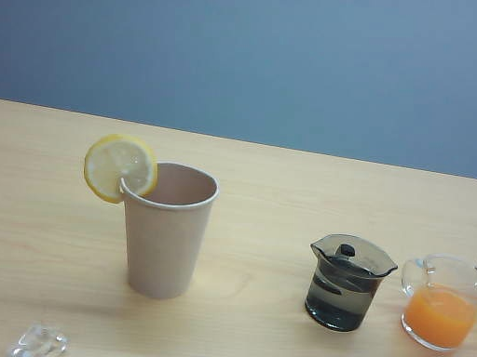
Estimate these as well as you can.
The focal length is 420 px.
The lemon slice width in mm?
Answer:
53
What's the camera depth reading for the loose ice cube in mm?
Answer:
280
